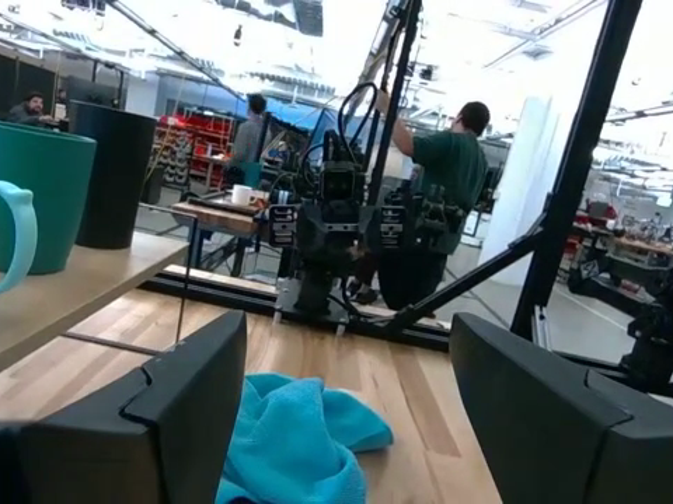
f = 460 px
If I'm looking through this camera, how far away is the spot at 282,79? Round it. 5.3 m.
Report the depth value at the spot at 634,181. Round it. 5.0 m.
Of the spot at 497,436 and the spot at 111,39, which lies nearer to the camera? The spot at 497,436.
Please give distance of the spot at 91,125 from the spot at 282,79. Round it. 5.3 m.
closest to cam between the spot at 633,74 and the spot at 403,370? The spot at 403,370.
